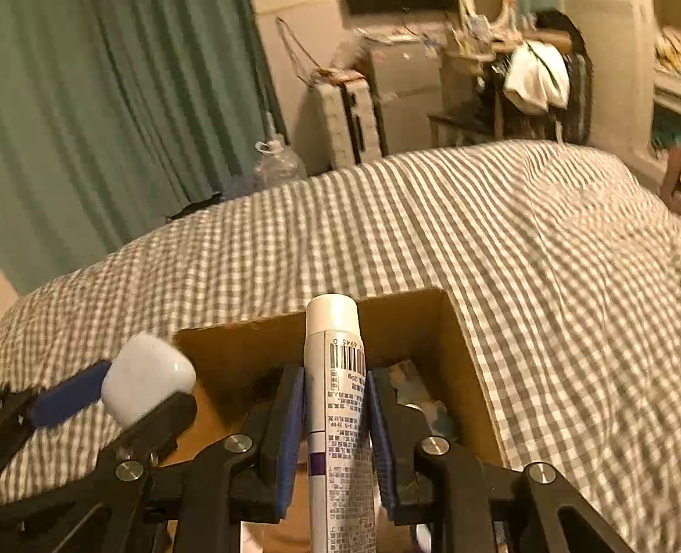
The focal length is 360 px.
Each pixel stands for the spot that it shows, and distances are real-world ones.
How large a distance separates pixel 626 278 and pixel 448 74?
2.019m

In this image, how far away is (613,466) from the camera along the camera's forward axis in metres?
0.219

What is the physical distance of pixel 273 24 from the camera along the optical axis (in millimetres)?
1766

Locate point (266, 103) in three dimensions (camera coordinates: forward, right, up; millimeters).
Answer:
(2106, -473, 1128)

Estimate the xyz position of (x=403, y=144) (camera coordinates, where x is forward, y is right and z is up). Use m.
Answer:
(2.003, 0.373, 0.782)

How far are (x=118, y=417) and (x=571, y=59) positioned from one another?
9.138 feet

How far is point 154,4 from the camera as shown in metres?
1.509

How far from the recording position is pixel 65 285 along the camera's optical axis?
57.0 cm

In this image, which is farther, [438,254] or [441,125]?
[441,125]

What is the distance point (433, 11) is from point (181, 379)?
99.77 inches

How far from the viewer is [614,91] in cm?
173.2

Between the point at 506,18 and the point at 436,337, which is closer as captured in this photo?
the point at 436,337

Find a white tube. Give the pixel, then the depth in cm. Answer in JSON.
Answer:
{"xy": [341, 451], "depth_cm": 9.7}

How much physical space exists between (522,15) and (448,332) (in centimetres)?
276.6

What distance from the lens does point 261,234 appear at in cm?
54.6

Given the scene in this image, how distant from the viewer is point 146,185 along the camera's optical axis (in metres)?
1.928

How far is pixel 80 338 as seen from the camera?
45.0cm

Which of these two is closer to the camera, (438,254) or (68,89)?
(438,254)
